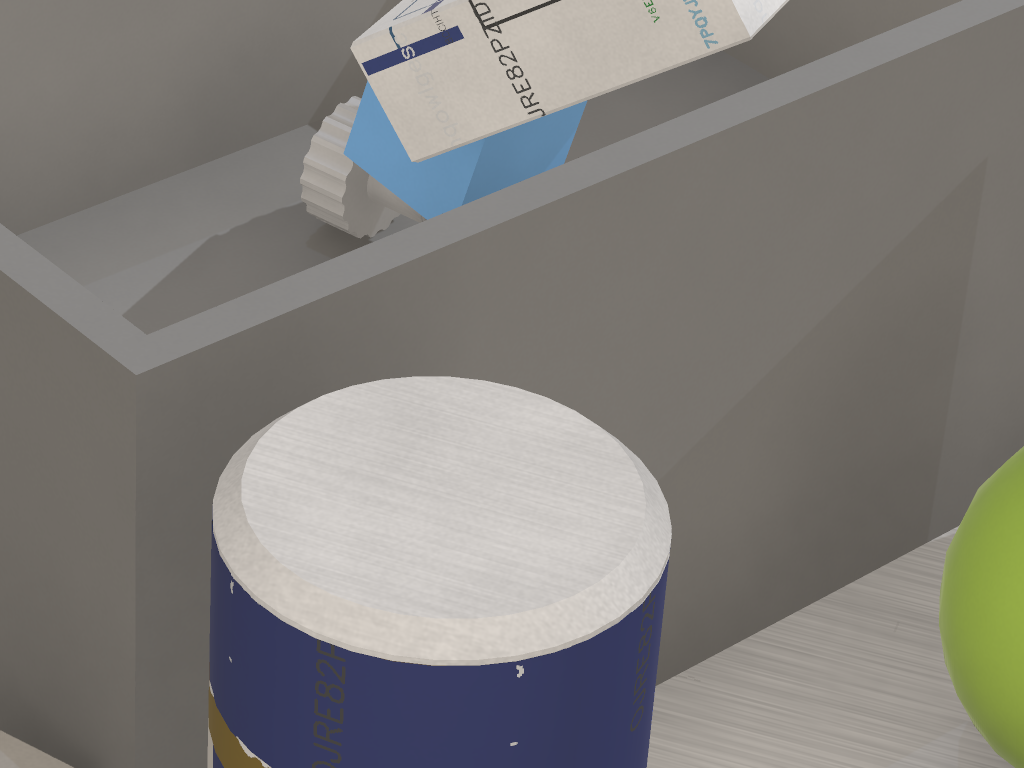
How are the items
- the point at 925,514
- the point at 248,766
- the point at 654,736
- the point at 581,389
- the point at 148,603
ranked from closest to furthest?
the point at 248,766 → the point at 148,603 → the point at 581,389 → the point at 654,736 → the point at 925,514

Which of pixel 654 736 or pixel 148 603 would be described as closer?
pixel 148 603

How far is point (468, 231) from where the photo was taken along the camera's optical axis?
58.5 centimetres

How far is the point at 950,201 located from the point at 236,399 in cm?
16.7

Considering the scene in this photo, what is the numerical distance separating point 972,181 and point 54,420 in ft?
0.629

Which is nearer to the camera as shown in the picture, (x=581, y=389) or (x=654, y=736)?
(x=581, y=389)

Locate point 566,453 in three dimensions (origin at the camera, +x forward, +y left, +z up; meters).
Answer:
(0.534, -0.008, -0.010)

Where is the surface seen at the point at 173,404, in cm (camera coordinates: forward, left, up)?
(55.6, 5.1, -0.3)

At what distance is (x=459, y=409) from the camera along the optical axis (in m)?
0.542

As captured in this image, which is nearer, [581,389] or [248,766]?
[248,766]

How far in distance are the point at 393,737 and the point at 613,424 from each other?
0.452 feet

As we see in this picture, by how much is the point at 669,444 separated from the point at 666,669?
0.179ft

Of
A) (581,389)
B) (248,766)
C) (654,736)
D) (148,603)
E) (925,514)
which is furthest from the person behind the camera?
(925,514)

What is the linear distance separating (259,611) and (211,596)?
0.021 metres

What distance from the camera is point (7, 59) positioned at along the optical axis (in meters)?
0.765

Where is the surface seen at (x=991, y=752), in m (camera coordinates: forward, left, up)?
(0.674, -0.088, -0.068)

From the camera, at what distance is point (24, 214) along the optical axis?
0.789m

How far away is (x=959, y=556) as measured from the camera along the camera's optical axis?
2.124ft

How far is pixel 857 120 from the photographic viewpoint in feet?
2.103

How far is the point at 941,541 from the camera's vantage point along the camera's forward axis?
0.726 m

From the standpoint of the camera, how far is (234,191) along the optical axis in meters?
0.811

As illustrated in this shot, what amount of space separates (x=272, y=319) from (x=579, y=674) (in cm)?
8.6

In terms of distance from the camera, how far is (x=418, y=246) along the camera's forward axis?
581 millimetres
